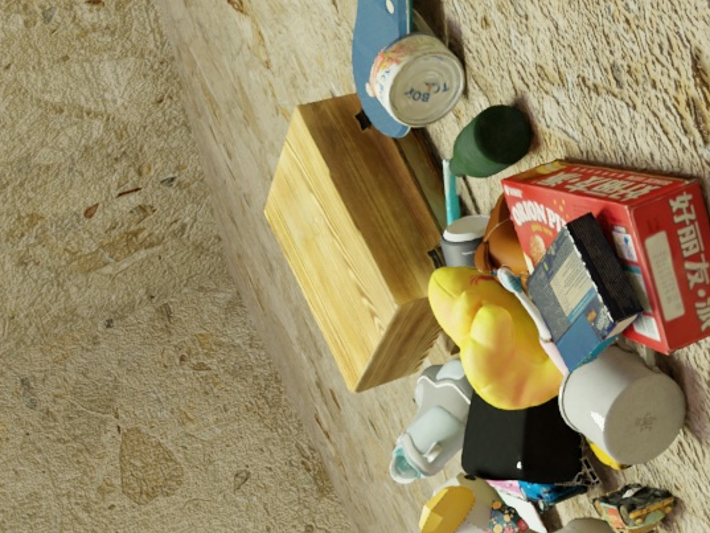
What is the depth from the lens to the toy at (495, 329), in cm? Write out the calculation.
Edges: (452, 266), (527, 408)
Physical span parallel to the image plane ≈ 15.1 cm
Span in pixels = √((527 − 452)² + (408 − 266)²) = 161 px
Focal length ≈ 1210 px
Depth = focal length × physical span / span in pixels = 1210 × 15.1 / 161 = 113.5 cm
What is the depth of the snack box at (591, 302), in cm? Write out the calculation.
Edges: (555, 237), (612, 344)
Physical span parallel to the image plane ≈ 9.0 cm
Span in pixels = √((612 − 555)² + (344 − 237)²) = 121 px
Depth = focal length × physical span / span in pixels = 1210 × 9.0 / 121 = 90.0 cm
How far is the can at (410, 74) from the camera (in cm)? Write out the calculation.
Edges: (389, 46), (446, 114)
Physical span parallel to the image plane ≈ 8.7 cm
Span in pixels = √((446 − 389)² + (114 − 46)²) = 89 px
Depth = focal length × physical span / span in pixels = 1210 × 8.7 / 89 = 118.3 cm
